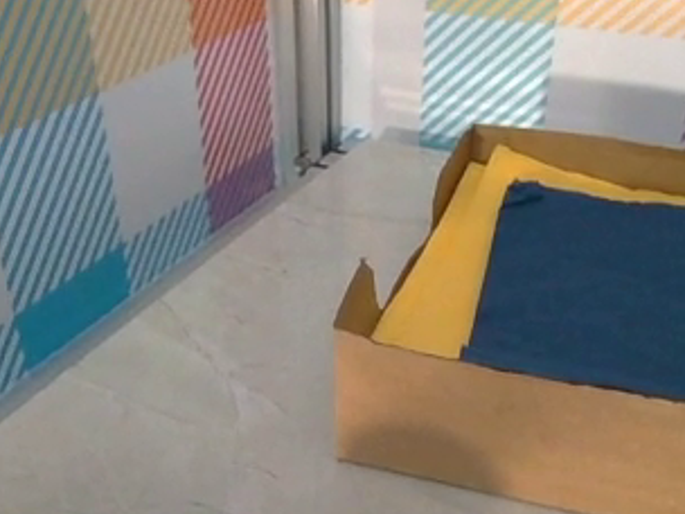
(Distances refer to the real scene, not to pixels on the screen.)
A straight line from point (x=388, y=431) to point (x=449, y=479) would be 28 mm long.
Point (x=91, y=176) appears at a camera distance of 476 mm.
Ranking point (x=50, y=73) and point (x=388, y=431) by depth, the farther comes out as point (x=50, y=73).
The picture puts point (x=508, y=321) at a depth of 346 mm.
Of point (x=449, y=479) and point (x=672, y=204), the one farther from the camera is point (x=672, y=204).
